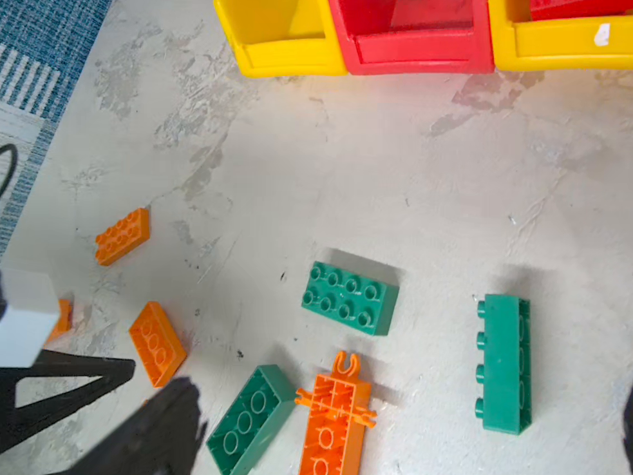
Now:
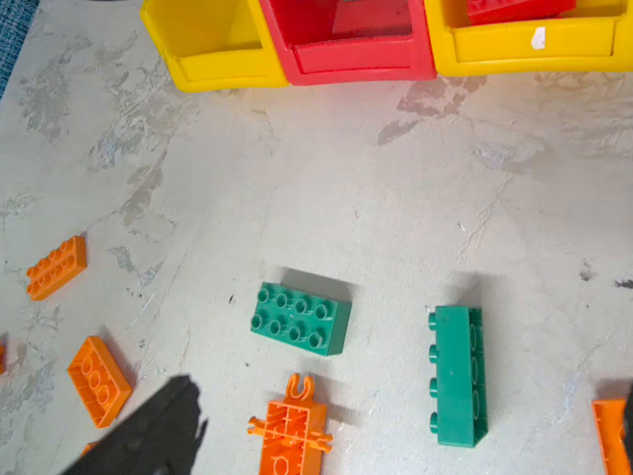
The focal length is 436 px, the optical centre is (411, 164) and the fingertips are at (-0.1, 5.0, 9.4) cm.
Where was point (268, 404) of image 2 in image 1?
[316, 377]
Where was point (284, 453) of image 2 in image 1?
[330, 425]
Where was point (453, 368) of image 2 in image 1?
[500, 356]
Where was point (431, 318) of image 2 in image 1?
[480, 305]
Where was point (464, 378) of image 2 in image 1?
[511, 367]
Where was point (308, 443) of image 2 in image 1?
[353, 417]
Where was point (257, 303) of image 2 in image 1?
[309, 280]
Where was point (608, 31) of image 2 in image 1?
out of view
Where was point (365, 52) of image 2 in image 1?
[425, 44]
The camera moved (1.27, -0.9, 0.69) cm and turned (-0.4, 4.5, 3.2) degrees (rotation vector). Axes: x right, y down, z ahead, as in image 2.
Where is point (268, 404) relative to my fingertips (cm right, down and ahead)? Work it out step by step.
Match in image 1: (316, 377)
Lens distortion: small
Without the rotation = (316, 377) rotated by (0.4, -4.5, -3.2) degrees = (292, 383)
Shift in x = 292 - 268 = 24 px
Pixels from centre = 292 - 411 = -119 px
Depth = (focal length * move right - pixels from centre * move ahead) / shift = (436 * 1.27 - (-119) * 0.69) / 24 = (553.72 - (-82.11)) / 24 = 635.83 / 24 = 26.5 cm
Right of the camera ~ -8.7 cm
Down from the camera ~ 13.7 cm
Offset = (right, down, depth) - fingertips = (-8.7, 13.7, 26.5) - (-0.1, 5.0, 9.4) = (-8.6, 8.7, 17.1) cm
Between the fingers? no
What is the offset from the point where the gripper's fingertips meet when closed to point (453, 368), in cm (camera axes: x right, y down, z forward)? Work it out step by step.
Match in image 1: (500, 356)
Lens distortion: small
Without the rotation = (500, 356) rotated by (0.4, -4.5, -3.2) degrees = (475, 346)
Shift in x = 475 - 453 = 22 px
Pixels from centre = 475 - 411 = 64 px
Depth = (focal length * move right - pixels from centre * move ahead) / shift = (436 * 1.27 - 64 * 0.69) / 22 = (553.72 - 44.16) / 22 = 509.56 / 22 = 23.2 cm
Right of the camera ~ 2.2 cm
Down from the camera ~ 10.2 cm
Offset = (right, down, depth) - fingertips = (2.2, 10.2, 23.2) - (-0.1, 5.0, 9.4) = (2.3, 5.2, 13.8) cm
Between the fingers? no
